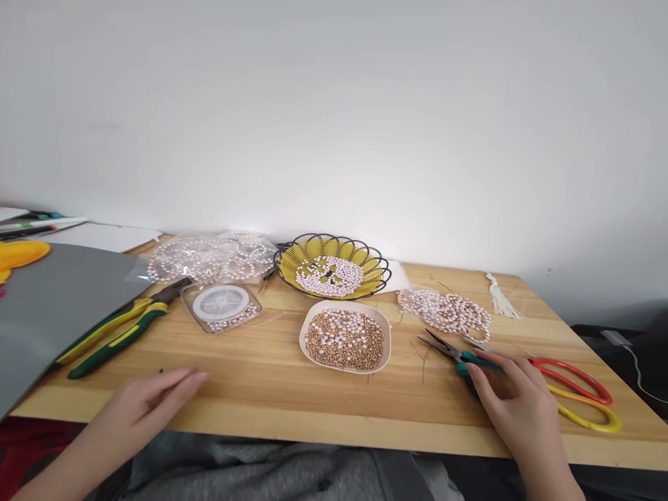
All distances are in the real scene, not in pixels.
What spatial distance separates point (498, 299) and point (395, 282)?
0.741 feet

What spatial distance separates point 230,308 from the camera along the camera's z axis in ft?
1.12

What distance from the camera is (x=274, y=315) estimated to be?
354 mm

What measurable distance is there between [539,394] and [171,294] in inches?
20.59

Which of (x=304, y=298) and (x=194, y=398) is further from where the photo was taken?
(x=304, y=298)

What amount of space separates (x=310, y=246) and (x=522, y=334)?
447 millimetres

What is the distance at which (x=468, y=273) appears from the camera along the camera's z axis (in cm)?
54.0

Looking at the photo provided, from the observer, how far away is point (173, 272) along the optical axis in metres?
0.39

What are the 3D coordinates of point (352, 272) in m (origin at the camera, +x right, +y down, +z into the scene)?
(0.037, 0.061, 0.446)

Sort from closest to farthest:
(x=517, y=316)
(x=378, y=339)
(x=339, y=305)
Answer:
(x=378, y=339) → (x=339, y=305) → (x=517, y=316)

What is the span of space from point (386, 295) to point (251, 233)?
33.5 centimetres

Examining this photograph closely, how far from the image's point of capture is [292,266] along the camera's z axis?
42.9 cm

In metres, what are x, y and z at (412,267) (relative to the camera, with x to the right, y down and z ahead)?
(0.184, 0.054, 0.519)

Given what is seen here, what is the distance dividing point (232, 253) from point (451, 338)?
43.7 cm

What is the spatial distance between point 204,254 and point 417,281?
1.474 feet

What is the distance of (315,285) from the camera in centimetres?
39.7

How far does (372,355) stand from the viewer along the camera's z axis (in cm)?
31.6

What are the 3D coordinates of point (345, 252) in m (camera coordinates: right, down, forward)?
(0.024, 0.005, 0.485)

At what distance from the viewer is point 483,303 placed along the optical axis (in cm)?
45.5

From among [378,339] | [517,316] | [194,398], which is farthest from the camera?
[517,316]

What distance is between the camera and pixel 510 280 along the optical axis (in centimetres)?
53.4

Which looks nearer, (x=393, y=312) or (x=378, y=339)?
(x=378, y=339)

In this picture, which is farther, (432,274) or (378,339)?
(432,274)
